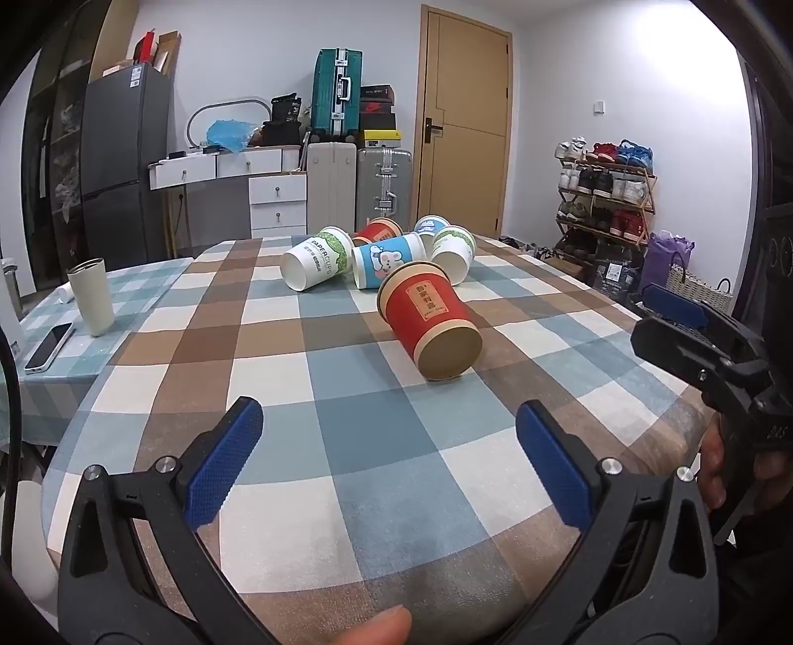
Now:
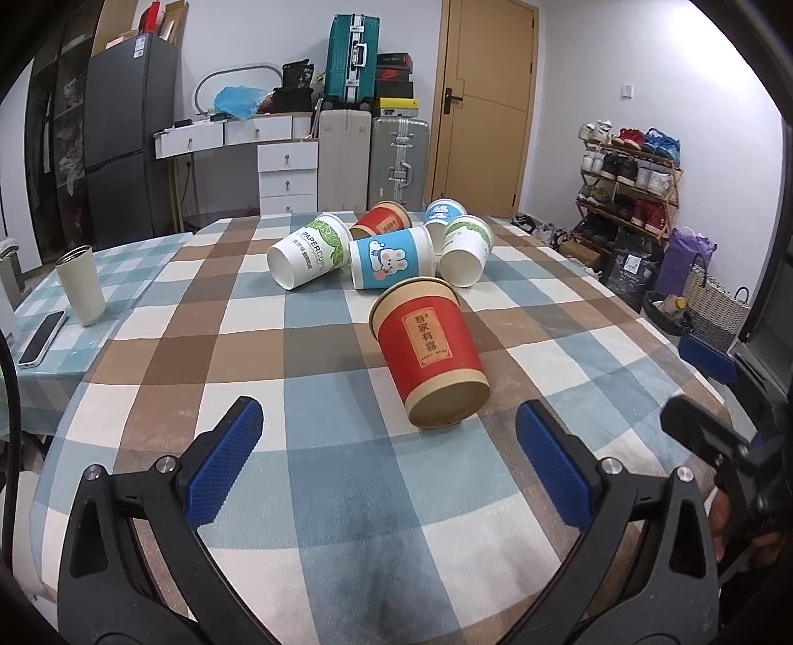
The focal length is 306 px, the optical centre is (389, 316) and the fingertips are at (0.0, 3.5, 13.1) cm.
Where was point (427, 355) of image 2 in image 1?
[429, 312]
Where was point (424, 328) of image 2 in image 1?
[424, 294]
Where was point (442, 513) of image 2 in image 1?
[455, 440]
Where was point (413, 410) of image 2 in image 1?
[420, 357]
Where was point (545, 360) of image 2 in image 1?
[530, 334]
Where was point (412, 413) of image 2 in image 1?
[419, 360]
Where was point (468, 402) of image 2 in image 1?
[465, 354]
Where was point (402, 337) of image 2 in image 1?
[407, 303]
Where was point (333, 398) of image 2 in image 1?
[350, 363]
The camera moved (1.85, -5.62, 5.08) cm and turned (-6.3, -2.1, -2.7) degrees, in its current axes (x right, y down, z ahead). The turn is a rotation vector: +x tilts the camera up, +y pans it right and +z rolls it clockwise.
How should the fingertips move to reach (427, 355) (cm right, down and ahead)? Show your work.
Match in image 1: (429, 312)
Lens distortion: small
Without the rotation = (429, 312) rotated by (6.3, 2.1, 2.7) degrees = (442, 280)
Disparity in y = 280 − 355 = -75 px
Pixels from centre = 280 − 316 = -36 px
Depth = (focal length × move down − pixels from centre × move ahead) ÷ disparity = (306 × (-5.62) − (-36) × 5.08) ÷ (-75) = (-1719.72 − (-182.88)) ÷ (-75) = -1536.84 ÷ (-75) = 20.5 cm
Right of the camera = (x − centre x) × depth ÷ focal length = (427 − 389) × 20.5 ÷ 306 = 2.5 cm
Down from the camera = (y − centre y) × depth ÷ focal length = (355 − 316) × 20.5 ÷ 306 = 2.6 cm
From the fingertips = (right, down, depth) − fingertips = (2.5, 2.6, 20.5) − (0.0, 3.5, 13.1) = (2.5, -0.9, 7.4) cm
Would the fingertips close on that exact spot? no
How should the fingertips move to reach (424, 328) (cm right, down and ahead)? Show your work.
Match in image 1: (424, 294)
Lens distortion: small
Without the rotation = (424, 294) rotated by (6.3, 2.1, 2.7) degrees = (438, 262)
Disparity in y = 262 − 328 = -66 px
Pixels from centre = 262 − 316 = -54 px
Depth = (focal length × move down − pixels from centre × move ahead) ÷ disparity = (306 × (-5.62) − (-54) × 5.08) ÷ (-66) = (-1719.72 − (-274.32)) ÷ (-66) = -1445.4 ÷ (-66) = 21.9 cm
Right of the camera = (x − centre x) × depth ÷ focal length = (424 − 389) × 21.9 ÷ 306 = 2.5 cm
Down from the camera = (y − centre y) × depth ÷ focal length = (328 − 316) × 21.9 ÷ 306 = 0.9 cm
From the fingertips = (right, down, depth) − fingertips = (2.5, 0.9, 21.9) − (0.0, 3.5, 13.1) = (2.5, -2.6, 8.8) cm
Would the fingertips close on that exact spot? no
